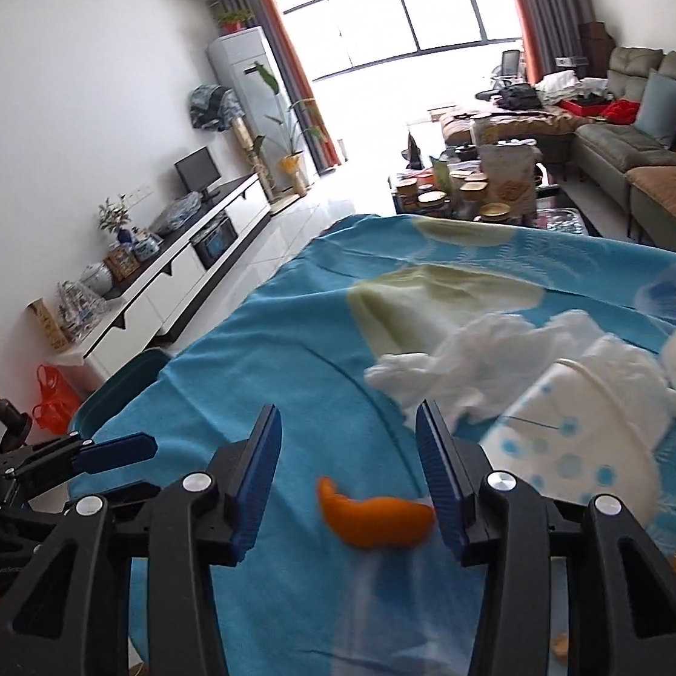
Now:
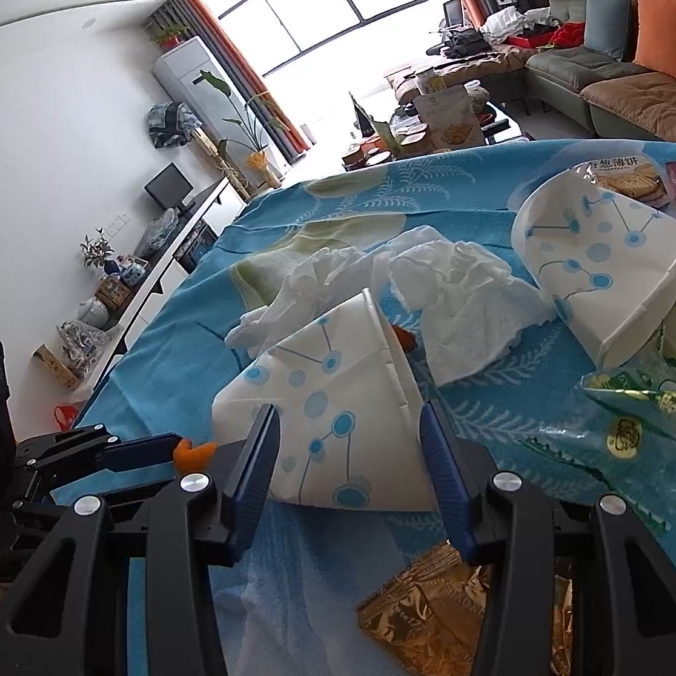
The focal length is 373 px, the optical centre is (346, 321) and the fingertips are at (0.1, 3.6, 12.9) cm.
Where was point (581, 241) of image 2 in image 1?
out of view
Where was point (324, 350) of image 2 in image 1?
[556, 417]
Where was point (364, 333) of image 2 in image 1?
[593, 403]
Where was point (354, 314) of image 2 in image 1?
[575, 386]
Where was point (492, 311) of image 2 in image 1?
[652, 406]
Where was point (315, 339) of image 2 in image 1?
[544, 407]
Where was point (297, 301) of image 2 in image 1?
[466, 358]
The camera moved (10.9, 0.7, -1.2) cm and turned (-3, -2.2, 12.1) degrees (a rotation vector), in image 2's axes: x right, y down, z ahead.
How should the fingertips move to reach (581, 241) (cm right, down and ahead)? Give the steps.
Match in image 1: out of view, so can't triangulate
Depth ≈ 13.0 cm
Right of the camera ≈ 9.8 cm
Down from the camera ≈ -3.3 cm
From the fingertips = (right, down, depth) - fingertips = (9.8, -3.3, 13.0) - (0.1, 3.6, 12.9) = (9.7, -6.9, 0.1) cm
Between the fingers? no
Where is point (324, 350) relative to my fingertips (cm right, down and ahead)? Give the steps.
Match in image 1: (556, 417)
Lens distortion: too large to triangulate
Depth ≈ 14.6 cm
Right of the camera = (x - centre x) × depth / focal length = (324 - 346) × 14.6 / 373 = -0.9 cm
Down from the camera = (y - centre y) × depth / focal length = (350 - 321) × 14.6 / 373 = 1.1 cm
From the fingertips = (right, down, depth) - fingertips = (-0.9, 1.1, 14.6) - (0.1, 3.6, 12.9) = (-1.0, -2.5, 1.7) cm
Between the fingers? no
